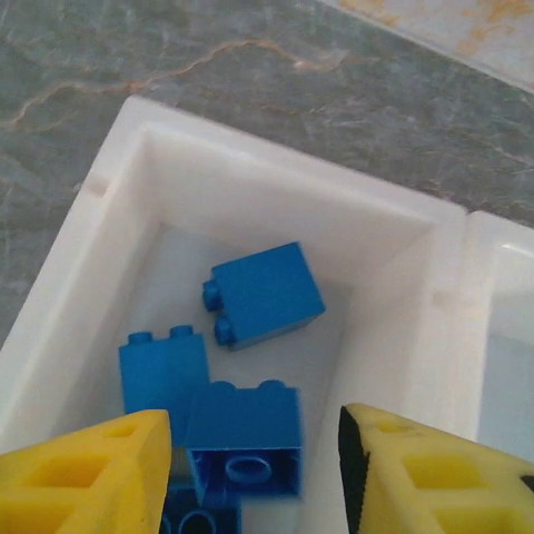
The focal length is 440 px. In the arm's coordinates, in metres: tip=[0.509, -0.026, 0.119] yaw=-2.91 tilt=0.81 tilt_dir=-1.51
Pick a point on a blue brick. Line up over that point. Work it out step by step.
Blue brick: pixel (245, 439)
Where the gripper would land: (229, 428)
Gap right in the image ≈ 0.004 m
Gap up in the image ≈ -0.003 m
Image right, in the arm's axes = (cos(yaw), sin(yaw)) = (cos(-2.91), sin(-2.91)) = (-0.973, -0.230)
Image up, in the arm's axes = (-sin(yaw), cos(yaw)) = (0.230, -0.973)
Move = gap right × image right + gap up × image up = 0.004 × (-0.973, -0.230) + (-0.003) × (0.230, -0.973) = (-0.005, 0.002) m
New position = tip + move = (0.509, -0.026) + (-0.005, 0.002) = (0.504, -0.024) m
Distance to move = √((-0.005)² + 0.002²) = 0.005 m
Lined up already (within 0.02 m)? 0.005 < 0.02, so yes
